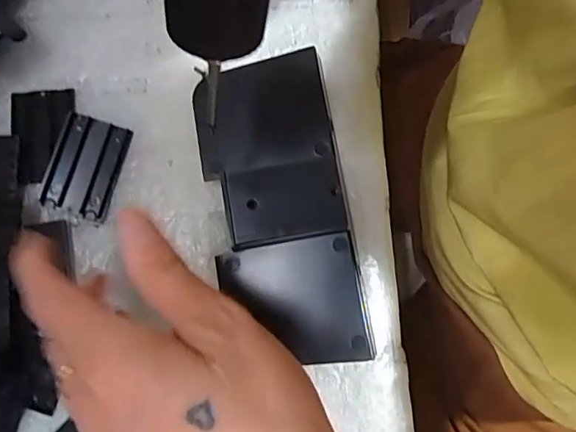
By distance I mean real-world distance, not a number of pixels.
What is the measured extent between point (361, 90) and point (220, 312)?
0.577 feet

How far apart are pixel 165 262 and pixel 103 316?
2.7 centimetres

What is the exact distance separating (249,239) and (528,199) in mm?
129

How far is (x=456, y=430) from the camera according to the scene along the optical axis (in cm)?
41.0

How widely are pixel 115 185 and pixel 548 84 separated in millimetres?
228

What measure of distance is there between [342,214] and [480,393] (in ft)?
0.85

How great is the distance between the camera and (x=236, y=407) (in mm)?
139

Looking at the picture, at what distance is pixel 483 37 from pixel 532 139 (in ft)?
0.41

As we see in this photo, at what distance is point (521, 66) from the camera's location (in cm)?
25.1

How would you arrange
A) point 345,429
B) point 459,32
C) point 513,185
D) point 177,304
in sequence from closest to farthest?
point 177,304 < point 513,185 < point 345,429 < point 459,32

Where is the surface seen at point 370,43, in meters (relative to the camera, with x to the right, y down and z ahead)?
(0.050, -0.104, 0.289)

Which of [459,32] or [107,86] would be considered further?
[459,32]

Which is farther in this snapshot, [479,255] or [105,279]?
[479,255]

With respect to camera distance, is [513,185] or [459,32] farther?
[459,32]

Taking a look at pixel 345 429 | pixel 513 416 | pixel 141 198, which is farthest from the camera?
pixel 513 416

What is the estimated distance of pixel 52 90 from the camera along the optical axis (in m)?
0.28

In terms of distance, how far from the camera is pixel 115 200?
0.888ft

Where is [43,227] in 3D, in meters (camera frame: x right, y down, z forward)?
(-0.134, 0.006, 0.265)

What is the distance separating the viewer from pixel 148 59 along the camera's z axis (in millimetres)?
287

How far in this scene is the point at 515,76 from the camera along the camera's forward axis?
0.26m

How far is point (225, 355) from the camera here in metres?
0.15

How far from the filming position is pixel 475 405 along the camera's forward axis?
0.40m

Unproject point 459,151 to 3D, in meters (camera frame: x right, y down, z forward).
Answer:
(0.095, -0.036, 0.266)
